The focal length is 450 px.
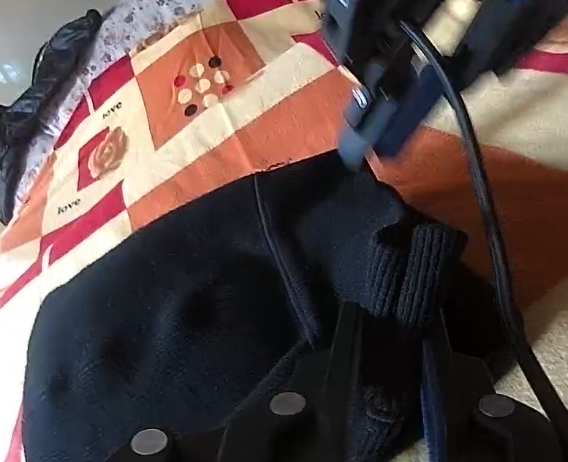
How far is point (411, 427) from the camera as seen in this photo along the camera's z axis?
0.124m

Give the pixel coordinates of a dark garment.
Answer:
(31, 117)

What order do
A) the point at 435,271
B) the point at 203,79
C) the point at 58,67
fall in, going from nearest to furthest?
the point at 435,271 < the point at 203,79 < the point at 58,67

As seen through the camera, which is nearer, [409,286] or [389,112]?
[409,286]

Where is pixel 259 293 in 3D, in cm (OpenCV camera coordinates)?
(-0.9, 2.2, 15.6)

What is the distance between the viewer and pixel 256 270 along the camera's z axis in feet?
0.538

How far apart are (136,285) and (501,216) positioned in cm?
15.7

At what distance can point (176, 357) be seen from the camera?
0.475 ft

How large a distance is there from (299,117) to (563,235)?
0.936 feet

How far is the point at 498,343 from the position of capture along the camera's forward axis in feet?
0.414

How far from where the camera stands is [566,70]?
232 mm

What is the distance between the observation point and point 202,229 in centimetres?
18.6

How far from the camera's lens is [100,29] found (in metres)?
1.046

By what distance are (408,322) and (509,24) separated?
124 millimetres

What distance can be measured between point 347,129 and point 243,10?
0.872 metres

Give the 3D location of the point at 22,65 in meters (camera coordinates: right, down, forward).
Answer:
(-0.913, -0.521, 1.253)

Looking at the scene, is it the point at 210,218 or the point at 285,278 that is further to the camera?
the point at 210,218

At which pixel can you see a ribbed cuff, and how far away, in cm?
[419,270], 11.3 cm

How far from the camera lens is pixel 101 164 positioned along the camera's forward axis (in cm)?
83.3
